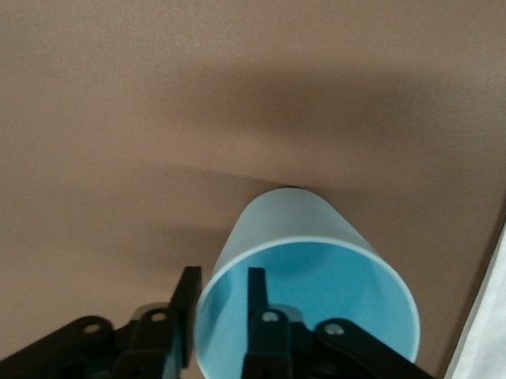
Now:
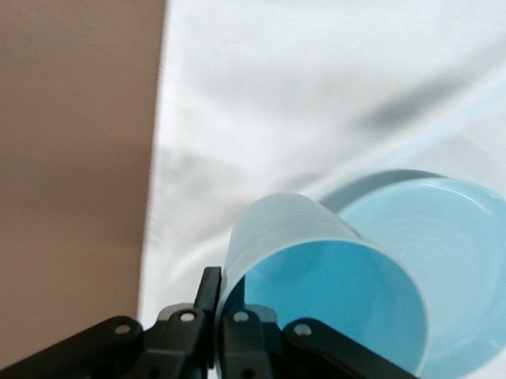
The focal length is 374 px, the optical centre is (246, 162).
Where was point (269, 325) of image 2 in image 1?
on the gripper
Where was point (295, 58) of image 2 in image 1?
out of view
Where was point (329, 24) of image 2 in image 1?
out of view
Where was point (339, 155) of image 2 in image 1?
out of view
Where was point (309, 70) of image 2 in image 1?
out of view
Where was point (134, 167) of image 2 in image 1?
[448, 271]
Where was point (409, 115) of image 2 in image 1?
out of view
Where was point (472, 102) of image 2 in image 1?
out of view
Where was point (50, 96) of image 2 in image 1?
[367, 184]
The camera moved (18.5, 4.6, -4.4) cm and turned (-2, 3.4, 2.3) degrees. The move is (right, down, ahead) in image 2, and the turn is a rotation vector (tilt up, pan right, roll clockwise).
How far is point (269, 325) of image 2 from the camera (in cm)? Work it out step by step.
In image 1: it moves with the camera, so can't triangulate
Estimated depth ≈ 12.3 cm
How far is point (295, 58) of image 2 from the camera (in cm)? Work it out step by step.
In image 1: out of view, so can't triangulate
Estimated depth ≈ 24.8 cm
